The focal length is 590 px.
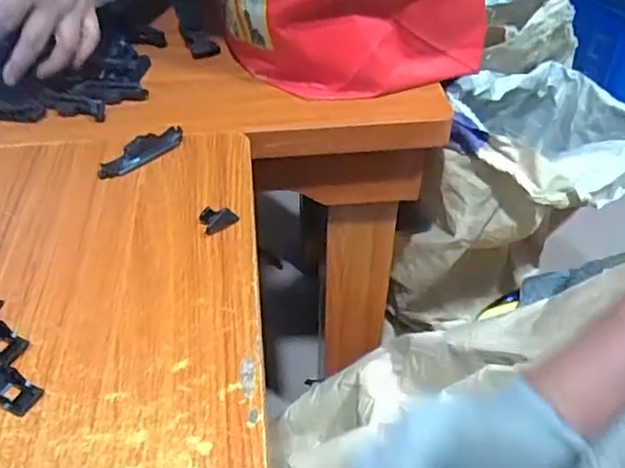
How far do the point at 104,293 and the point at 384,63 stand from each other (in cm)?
34.0

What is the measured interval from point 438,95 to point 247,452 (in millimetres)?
412

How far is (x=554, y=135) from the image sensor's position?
0.927 m

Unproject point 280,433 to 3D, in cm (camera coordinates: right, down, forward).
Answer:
(-4.3, 26.7, 79.2)

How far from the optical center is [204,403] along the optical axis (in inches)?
13.46

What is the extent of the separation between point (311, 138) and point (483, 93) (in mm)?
280

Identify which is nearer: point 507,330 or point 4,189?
point 4,189

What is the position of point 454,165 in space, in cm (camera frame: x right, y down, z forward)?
(15.5, -7.5, 64.7)

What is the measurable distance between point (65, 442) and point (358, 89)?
0.401m

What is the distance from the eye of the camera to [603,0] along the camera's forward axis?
1.596 m

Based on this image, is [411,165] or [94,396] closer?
[94,396]

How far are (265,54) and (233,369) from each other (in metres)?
0.345

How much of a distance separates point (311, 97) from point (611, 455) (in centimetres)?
40.1

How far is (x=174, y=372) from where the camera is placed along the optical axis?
1.168ft

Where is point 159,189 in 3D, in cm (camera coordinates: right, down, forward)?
(-12.3, -3.6, 47.8)

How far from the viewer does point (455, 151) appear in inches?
25.17

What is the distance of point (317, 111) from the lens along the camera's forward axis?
56.9cm

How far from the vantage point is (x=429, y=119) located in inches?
22.15

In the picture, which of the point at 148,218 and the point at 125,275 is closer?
the point at 125,275

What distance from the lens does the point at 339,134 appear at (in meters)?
0.555

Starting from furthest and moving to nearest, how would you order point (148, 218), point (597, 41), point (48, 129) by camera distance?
point (597, 41) → point (48, 129) → point (148, 218)

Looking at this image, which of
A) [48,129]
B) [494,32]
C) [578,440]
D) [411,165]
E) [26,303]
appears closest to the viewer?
[578,440]

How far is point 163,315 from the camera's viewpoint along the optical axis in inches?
15.32
